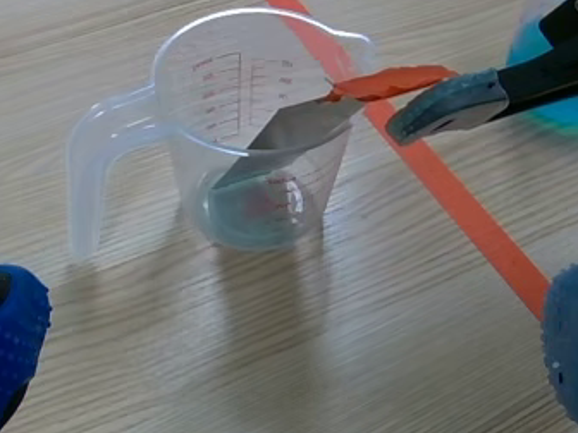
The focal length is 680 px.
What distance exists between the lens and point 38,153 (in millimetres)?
369

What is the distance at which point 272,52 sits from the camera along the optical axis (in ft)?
1.079

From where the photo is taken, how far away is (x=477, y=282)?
0.341m

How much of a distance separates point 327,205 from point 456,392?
0.369ft

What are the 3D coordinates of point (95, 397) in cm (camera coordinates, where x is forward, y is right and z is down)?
(28.4, -8.4, 7.9)

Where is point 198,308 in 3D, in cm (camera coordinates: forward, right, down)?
(31.7, -4.3, 4.4)

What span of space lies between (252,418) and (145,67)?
0.773 feet

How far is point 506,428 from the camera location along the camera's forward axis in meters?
0.294

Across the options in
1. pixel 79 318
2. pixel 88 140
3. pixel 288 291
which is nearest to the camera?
pixel 88 140

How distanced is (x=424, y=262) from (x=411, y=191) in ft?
0.153

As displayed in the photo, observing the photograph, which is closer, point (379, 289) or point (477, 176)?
point (379, 289)

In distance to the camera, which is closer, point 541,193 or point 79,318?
point 79,318

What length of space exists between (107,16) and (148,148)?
0.125 m

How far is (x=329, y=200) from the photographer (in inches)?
14.35

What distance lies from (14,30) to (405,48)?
25.2cm

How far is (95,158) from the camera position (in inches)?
11.33

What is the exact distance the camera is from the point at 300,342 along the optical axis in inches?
12.23

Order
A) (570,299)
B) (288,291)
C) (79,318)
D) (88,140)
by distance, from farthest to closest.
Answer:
(288,291)
(79,318)
(88,140)
(570,299)

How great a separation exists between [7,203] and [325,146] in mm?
177

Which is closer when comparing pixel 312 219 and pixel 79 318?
pixel 79 318

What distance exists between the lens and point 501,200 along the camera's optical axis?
14.88 inches

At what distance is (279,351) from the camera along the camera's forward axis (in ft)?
1.007

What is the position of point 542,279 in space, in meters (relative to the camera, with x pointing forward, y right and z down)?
(0.347, 0.127, 0.032)
